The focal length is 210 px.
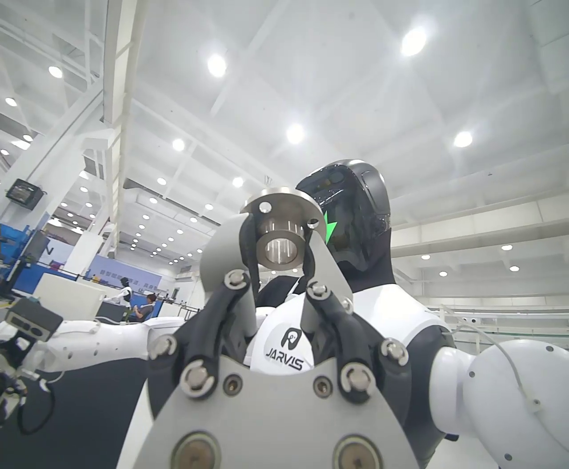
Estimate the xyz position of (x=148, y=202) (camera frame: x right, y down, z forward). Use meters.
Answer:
(-4.455, -1.194, 7.187)

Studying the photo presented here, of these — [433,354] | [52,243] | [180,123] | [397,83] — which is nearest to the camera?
[433,354]

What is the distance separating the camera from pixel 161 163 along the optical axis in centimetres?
609.9

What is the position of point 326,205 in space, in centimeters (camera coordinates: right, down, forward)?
(9.5, -6.1, 41.0)

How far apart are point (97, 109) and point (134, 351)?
257.06 inches

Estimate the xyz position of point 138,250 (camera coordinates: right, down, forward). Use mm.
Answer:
(-4803, 447, 7215)

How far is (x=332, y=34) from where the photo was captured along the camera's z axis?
3.24 meters

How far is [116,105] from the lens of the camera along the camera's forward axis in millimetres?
4424

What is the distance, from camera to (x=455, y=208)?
5.18 m

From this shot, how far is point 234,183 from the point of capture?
19.872 feet

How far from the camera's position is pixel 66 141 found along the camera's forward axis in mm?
4754

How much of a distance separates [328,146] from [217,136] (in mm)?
2639

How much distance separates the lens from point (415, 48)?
3112mm

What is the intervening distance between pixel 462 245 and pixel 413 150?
2.77 metres

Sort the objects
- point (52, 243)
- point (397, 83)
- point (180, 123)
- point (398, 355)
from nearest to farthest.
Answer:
point (398, 355) → point (397, 83) → point (180, 123) → point (52, 243)

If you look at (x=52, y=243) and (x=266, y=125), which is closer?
(x=266, y=125)

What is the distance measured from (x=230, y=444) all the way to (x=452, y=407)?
0.28 metres

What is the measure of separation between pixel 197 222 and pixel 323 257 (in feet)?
26.86

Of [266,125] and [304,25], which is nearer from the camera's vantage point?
[304,25]

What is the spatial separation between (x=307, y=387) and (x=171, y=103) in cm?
593.9

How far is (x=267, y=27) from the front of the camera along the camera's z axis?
332.1cm

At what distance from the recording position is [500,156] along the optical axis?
3993 millimetres

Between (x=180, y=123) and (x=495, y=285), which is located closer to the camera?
(x=180, y=123)
